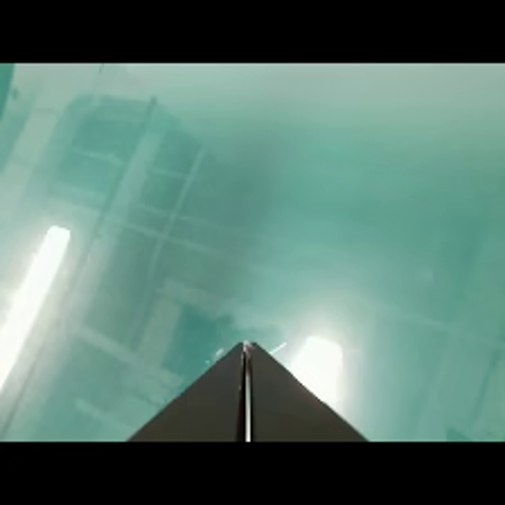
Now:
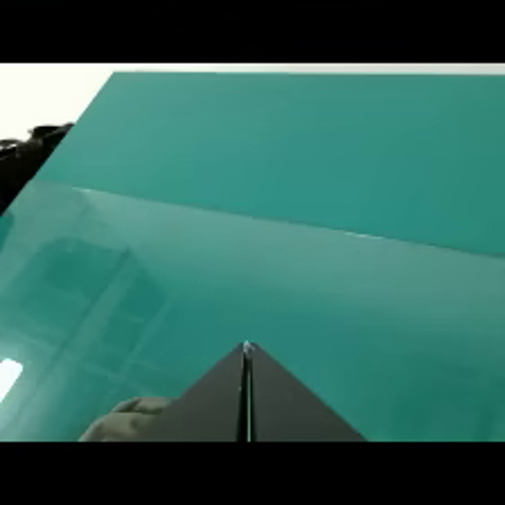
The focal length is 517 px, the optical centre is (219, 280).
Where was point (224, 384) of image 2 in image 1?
on the gripper
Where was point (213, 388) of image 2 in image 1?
on the gripper
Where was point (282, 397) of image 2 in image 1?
on the gripper
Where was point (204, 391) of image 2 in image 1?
on the gripper
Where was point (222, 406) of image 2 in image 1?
on the gripper
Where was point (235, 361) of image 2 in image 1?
on the gripper
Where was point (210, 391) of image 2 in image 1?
on the gripper
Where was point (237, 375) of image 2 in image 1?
on the gripper
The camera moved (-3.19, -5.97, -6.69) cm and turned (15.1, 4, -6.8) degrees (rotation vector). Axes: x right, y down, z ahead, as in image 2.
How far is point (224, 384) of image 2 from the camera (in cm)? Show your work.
Same point in image 1: it moves with the camera, so can't triangulate
Estimated depth ≈ 13.3 cm
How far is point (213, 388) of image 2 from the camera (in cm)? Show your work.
Same point in image 1: it moves with the camera, so can't triangulate
Estimated depth ≈ 13.0 cm
